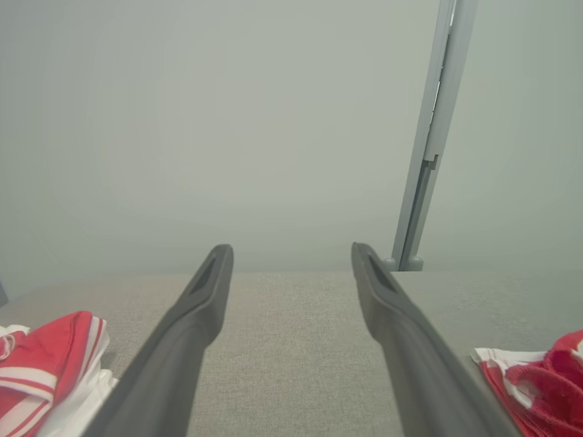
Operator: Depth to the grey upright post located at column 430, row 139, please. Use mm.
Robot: 668 mm
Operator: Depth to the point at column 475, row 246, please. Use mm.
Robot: 774 mm
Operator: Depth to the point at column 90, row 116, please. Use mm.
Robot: 584 mm
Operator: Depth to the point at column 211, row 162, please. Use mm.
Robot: 639 mm
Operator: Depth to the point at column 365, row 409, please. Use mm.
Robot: 229 mm
